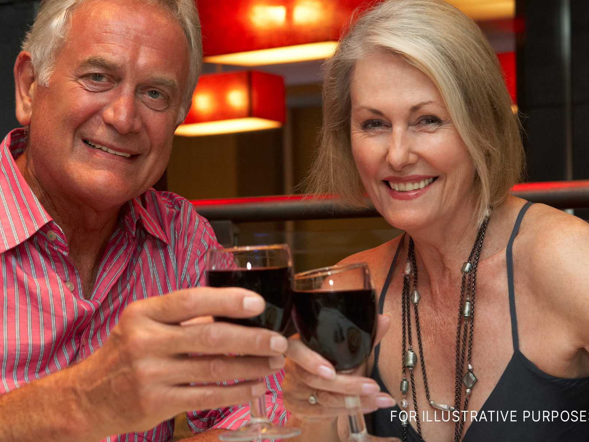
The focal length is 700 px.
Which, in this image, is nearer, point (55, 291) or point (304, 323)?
point (304, 323)

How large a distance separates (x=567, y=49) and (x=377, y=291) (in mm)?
5568

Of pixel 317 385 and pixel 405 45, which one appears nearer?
pixel 317 385

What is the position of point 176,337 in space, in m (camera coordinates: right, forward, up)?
(-0.15, 0.91, -0.15)

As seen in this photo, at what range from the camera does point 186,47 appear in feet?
5.60

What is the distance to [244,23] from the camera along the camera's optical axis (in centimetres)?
583

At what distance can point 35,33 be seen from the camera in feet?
5.47

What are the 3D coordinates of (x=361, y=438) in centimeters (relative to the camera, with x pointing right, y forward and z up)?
(10, 103, -31)

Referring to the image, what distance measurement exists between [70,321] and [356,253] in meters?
0.84

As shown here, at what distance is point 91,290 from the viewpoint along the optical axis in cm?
165

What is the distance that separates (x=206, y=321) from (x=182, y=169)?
8863mm

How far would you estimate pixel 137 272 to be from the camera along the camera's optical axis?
171 centimetres

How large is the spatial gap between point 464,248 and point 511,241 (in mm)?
117

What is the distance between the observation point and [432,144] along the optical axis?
1.58 metres

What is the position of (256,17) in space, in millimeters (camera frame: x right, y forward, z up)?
(-317, 5757, 1670)

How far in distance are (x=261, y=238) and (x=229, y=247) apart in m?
1.53

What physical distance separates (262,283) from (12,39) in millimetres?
2746

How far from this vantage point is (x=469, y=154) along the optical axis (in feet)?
5.38

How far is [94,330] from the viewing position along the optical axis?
159 cm

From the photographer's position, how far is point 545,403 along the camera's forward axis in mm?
1564

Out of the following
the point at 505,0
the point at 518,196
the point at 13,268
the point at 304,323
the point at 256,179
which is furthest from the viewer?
the point at 256,179

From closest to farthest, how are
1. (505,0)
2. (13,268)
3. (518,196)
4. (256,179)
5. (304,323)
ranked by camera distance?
(304,323) < (13,268) < (518,196) < (505,0) < (256,179)

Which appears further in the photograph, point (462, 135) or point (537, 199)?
point (537, 199)
